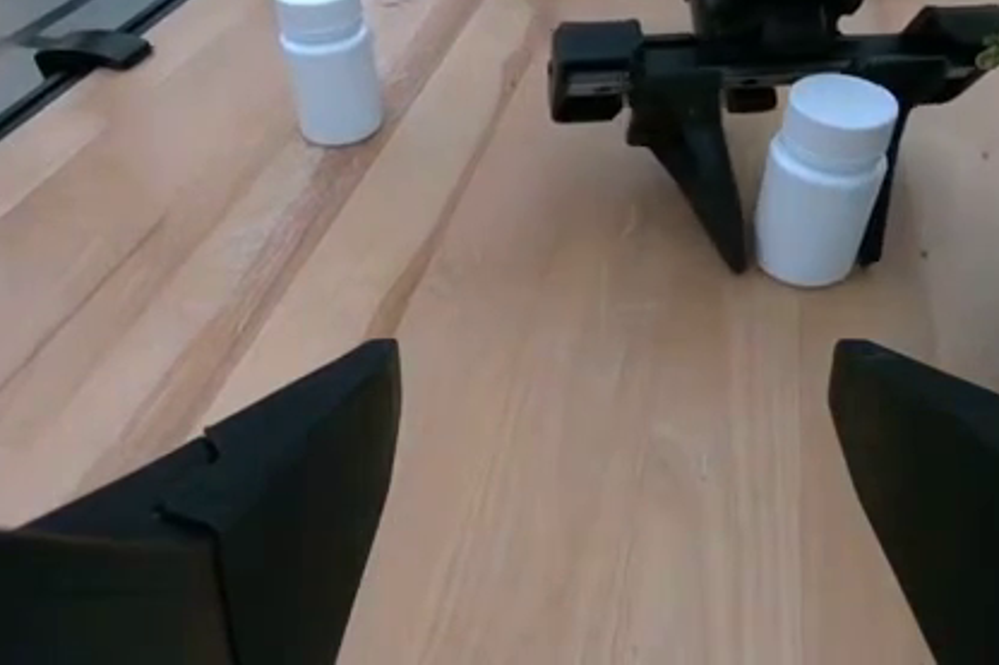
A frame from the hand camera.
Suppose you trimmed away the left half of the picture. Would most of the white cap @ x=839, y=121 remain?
Yes
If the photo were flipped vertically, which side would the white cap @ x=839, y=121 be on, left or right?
Right
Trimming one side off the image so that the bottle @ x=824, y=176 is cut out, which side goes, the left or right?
Right
